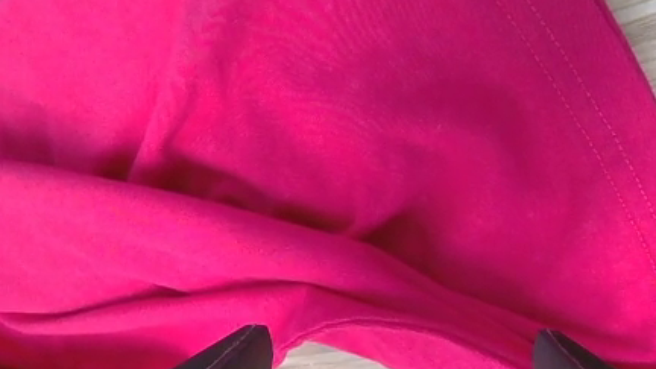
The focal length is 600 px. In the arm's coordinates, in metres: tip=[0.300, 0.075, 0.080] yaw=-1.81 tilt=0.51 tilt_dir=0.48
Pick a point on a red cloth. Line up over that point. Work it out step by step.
Red cloth: pixel (365, 129)
Going straight down, the gripper lands at: (462, 241)
Gap right in the image ≈ -0.032 m
Gap up in the image ≈ 0.034 m
Image right, in the arm's axes = (cos(yaw), sin(yaw)) = (cos(-1.81), sin(-1.81)) = (-0.237, -0.972)
Image up, in the arm's axes = (-sin(yaw), cos(yaw)) = (0.972, -0.237)
Move = gap right * image right + gap up * image up = -0.032 * (-0.237, -0.972) + 0.034 * (0.972, -0.237) = (0.041, 0.023) m
Target = tip + move = (0.300, 0.075) + (0.041, 0.023) = (0.341, 0.098) m
Distance to move = sqrt(0.041^2 + 0.023^2) = 0.047 m
Lined up before moving (within 0.02 m)? 0.047 >= 0.02, so no
